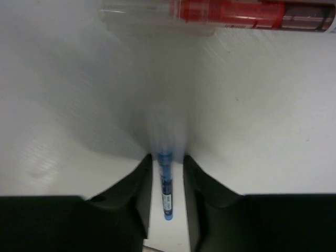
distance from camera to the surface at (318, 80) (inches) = 3.9
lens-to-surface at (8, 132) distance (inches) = 5.3
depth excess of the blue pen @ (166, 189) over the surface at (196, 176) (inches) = 2.6
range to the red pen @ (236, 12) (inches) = 2.9
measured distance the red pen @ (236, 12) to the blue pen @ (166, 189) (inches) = 5.2
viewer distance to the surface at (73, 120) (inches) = 4.9
